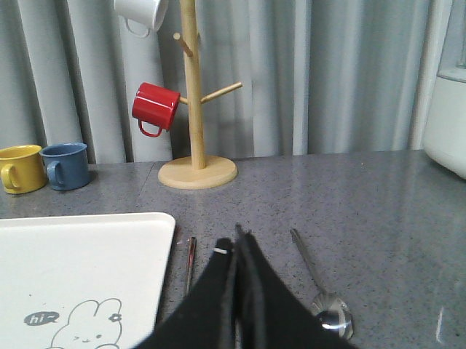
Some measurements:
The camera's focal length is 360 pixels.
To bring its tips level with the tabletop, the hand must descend 7in.
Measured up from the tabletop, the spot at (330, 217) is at 0in.
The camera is 10in above the tabletop.
